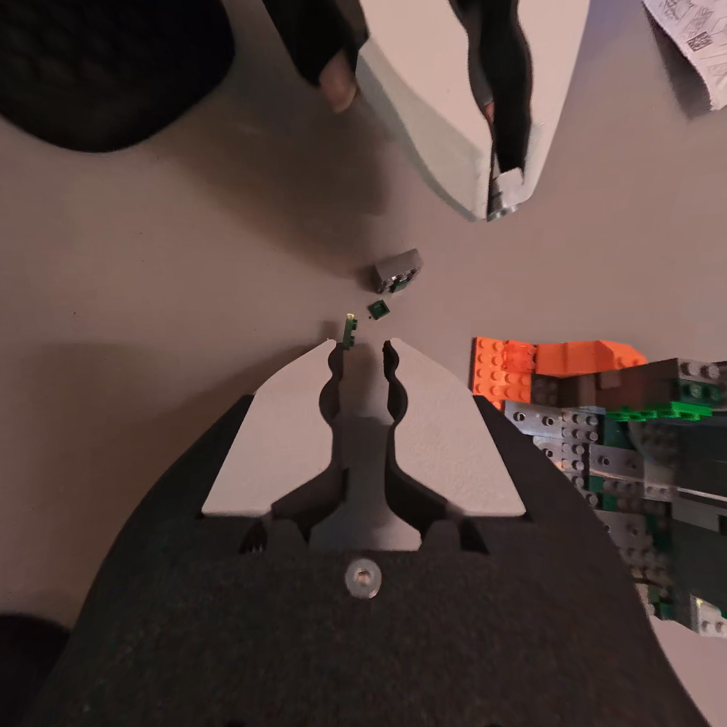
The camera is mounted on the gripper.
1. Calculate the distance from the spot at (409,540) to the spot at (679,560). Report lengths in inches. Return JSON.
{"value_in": 5.4}
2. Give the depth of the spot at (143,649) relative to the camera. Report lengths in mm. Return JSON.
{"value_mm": 42}
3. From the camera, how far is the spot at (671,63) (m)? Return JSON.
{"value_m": 0.221}
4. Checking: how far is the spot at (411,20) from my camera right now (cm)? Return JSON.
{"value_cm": 7.4}
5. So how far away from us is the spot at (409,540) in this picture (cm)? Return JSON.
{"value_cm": 14.7}
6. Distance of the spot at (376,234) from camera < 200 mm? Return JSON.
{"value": true}
